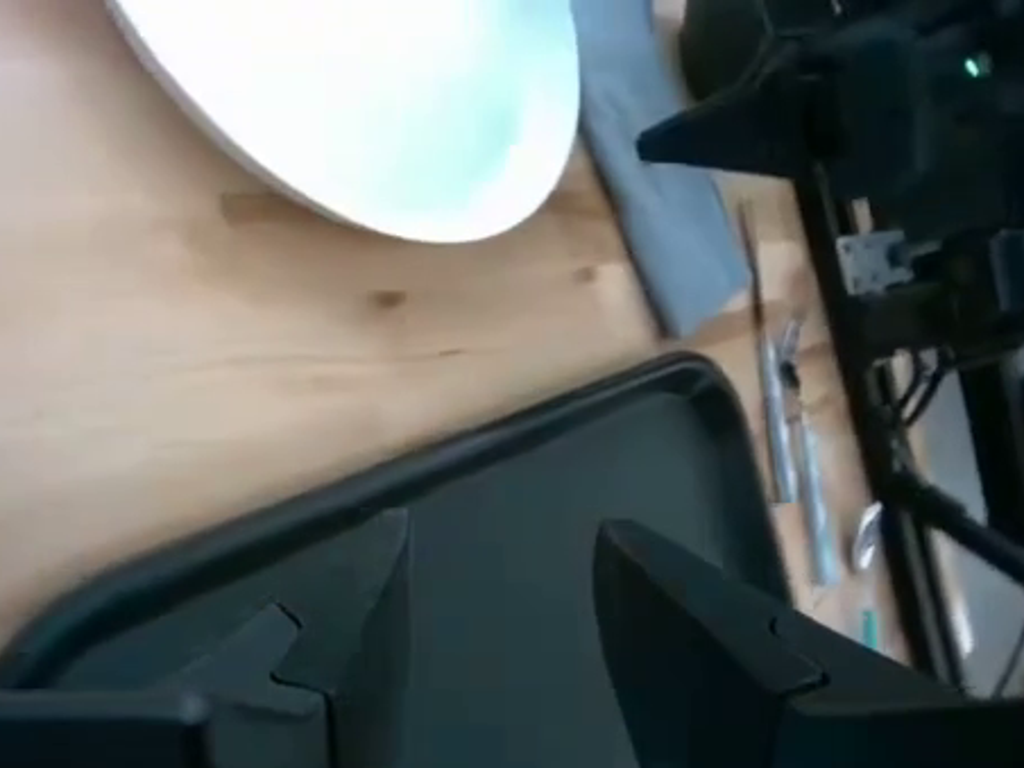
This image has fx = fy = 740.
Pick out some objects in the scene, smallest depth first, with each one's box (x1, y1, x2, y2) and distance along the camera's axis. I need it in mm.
- white plate: [109, 0, 580, 242], 346 mm
- gray cloth: [571, 0, 750, 335], 472 mm
- silver metal utensil: [736, 202, 797, 503], 548 mm
- silver metal utensil: [777, 315, 843, 587], 555 mm
- silver metal utensil: [850, 503, 884, 573], 601 mm

